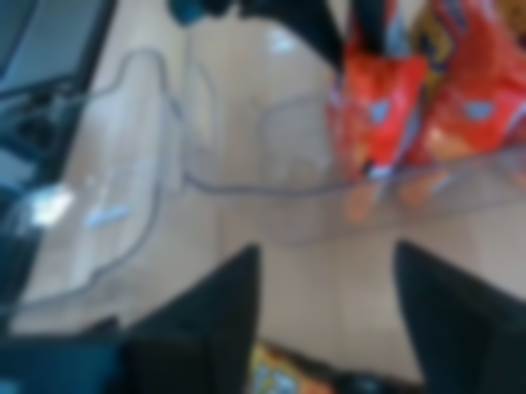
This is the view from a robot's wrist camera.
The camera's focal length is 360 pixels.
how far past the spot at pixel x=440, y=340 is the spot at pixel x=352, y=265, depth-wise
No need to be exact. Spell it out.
seventeen centimetres
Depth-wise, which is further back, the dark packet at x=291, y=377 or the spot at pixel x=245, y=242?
the spot at pixel x=245, y=242
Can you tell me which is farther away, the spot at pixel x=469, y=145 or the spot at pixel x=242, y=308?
the spot at pixel x=469, y=145
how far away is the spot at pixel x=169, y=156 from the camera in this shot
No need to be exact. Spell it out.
thirty-five centimetres
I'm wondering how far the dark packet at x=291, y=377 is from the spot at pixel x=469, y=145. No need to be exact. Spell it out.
sixteen centimetres
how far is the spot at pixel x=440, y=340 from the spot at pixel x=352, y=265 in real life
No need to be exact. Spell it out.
seventeen centimetres
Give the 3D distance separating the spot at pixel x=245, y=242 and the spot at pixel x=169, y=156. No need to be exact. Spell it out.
thirteen centimetres
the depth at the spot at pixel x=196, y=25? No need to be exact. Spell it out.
forty-four centimetres
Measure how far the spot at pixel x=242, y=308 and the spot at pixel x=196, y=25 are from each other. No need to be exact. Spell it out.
forty-four centimetres
